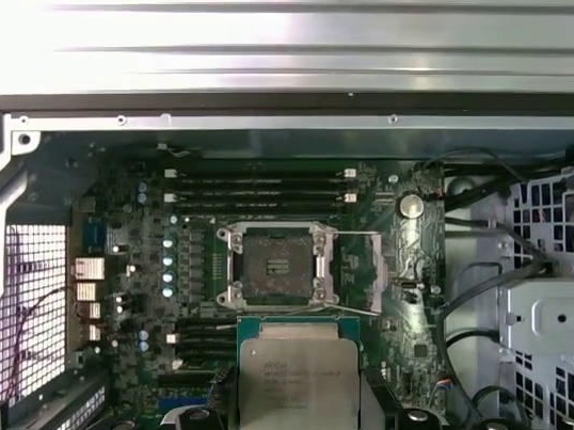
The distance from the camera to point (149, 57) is 38.4 centimetres.
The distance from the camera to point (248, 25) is 38.7 centimetres.
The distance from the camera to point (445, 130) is 22.2 centimetres.
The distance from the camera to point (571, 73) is 39.5 centimetres.
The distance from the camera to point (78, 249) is 33.5 centimetres.
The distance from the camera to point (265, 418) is 15.0 centimetres.
